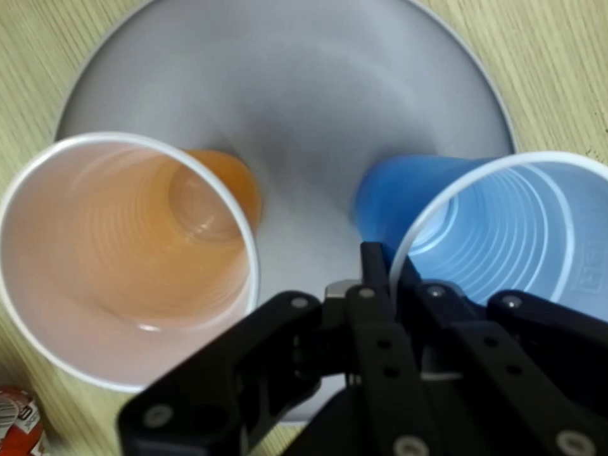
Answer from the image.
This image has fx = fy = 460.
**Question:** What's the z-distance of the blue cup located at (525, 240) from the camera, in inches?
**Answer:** The depth of the blue cup located at (525, 240) is 8.4in.

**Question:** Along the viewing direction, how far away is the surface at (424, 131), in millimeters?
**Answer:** Along the camera's viewing axis, the surface at (424, 131) is 262mm out.

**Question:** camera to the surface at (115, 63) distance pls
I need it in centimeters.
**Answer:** The distance from the camera to the surface at (115, 63) is 25.5cm.

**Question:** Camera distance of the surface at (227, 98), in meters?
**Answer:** The surface at (227, 98) sits 0.260m from the camera.

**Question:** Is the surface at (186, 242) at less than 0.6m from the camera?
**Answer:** yes

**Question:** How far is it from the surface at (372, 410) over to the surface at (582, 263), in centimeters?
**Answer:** distance from the surface at (372, 410) to the surface at (582, 263) is roughly 14.5cm

